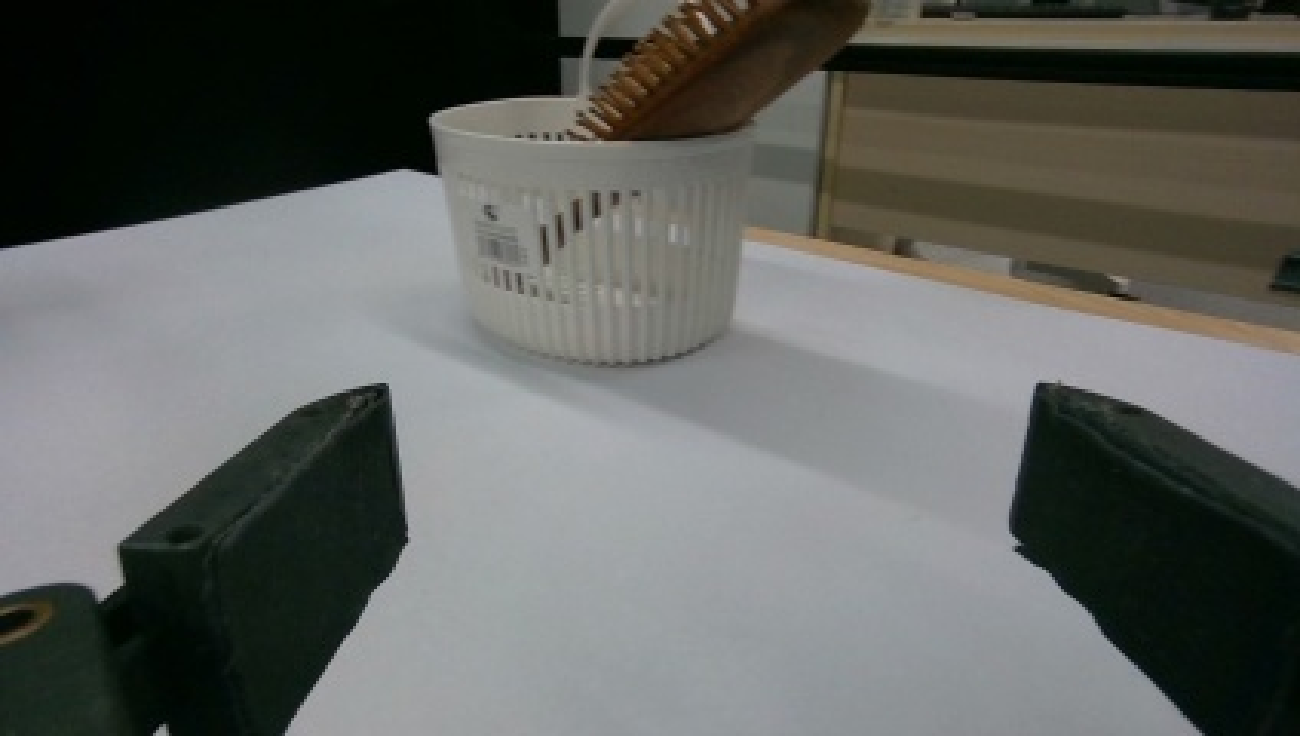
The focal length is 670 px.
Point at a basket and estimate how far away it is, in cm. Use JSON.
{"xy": [599, 225], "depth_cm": 27.4}
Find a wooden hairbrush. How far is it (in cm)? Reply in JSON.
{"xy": [728, 53], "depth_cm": 22.5}
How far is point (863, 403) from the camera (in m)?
0.280
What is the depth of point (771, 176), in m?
1.525
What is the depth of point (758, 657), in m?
0.170
